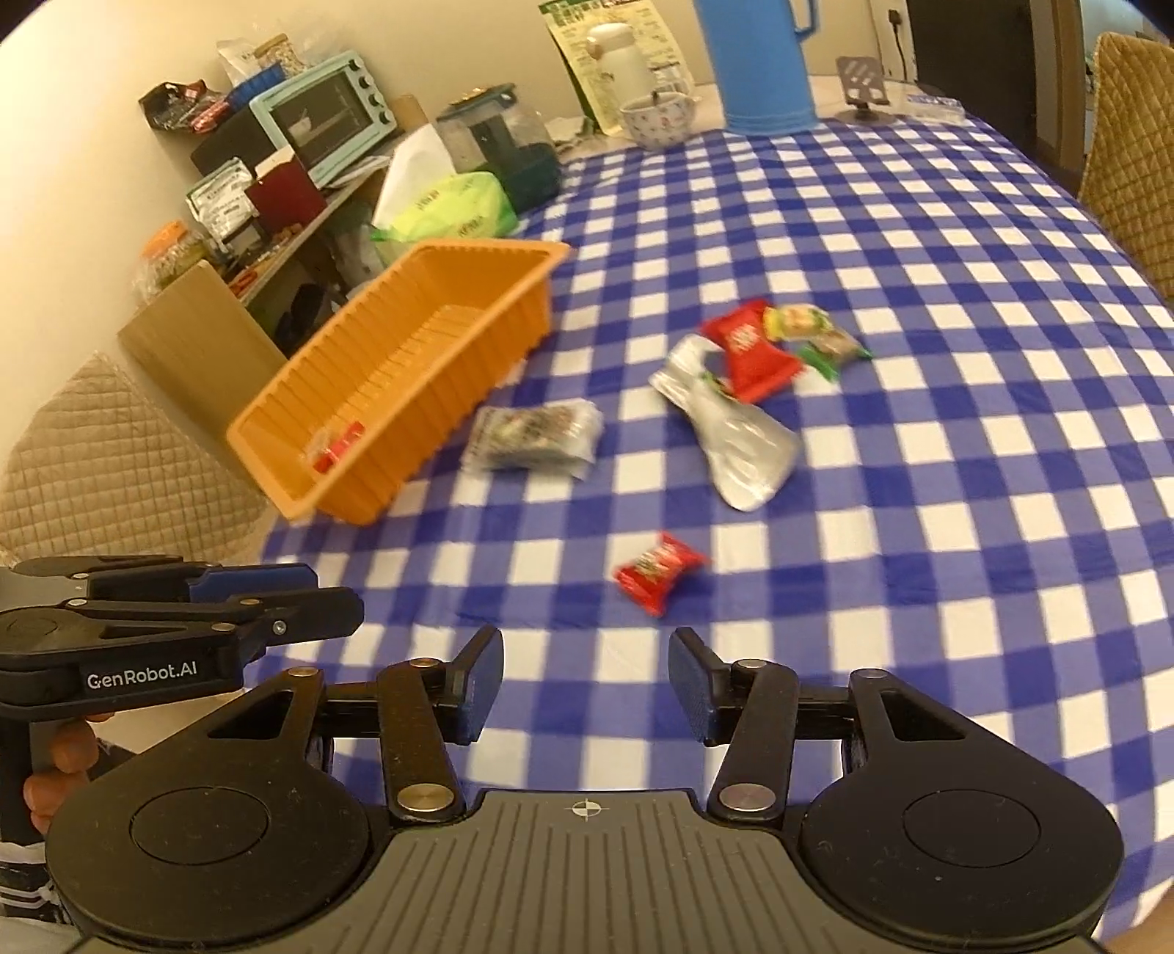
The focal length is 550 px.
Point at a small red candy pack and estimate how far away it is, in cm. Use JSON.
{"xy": [658, 568], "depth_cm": 25.6}
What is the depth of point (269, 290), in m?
1.171
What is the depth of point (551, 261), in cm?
36.5
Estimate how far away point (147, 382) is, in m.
0.893
